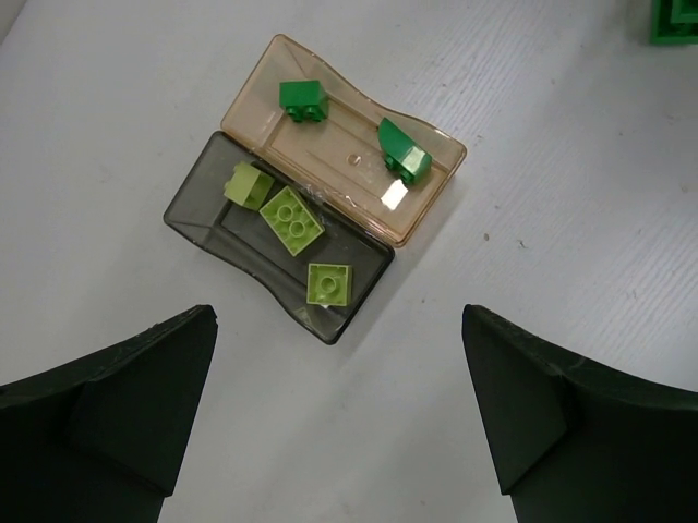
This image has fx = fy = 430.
- point (532, 478) distance from lens: 9.4 centimeters.
- point (183, 335) distance from lens: 12.5 centimeters.
- point (646, 211) distance from lens: 31.3 centimeters.
- point (464, 266) distance from lens: 33.7 centimeters.
- point (551, 506) distance from lens: 8.6 centimeters.
- point (127, 296) distance from lens: 39.1 centimeters.
- real distance point (127, 296) to point (464, 266): 30.2 centimeters.
